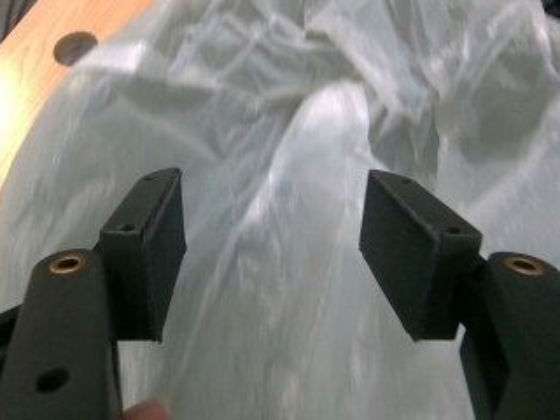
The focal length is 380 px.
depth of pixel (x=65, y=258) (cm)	7.2
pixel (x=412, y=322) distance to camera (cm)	8.8
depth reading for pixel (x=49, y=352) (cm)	5.3
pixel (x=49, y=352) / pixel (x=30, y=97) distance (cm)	40.7
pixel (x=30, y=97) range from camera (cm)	36.6
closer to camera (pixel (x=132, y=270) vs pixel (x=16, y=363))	pixel (x=16, y=363)
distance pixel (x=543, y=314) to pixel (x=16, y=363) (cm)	8.2
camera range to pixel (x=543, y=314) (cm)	6.5
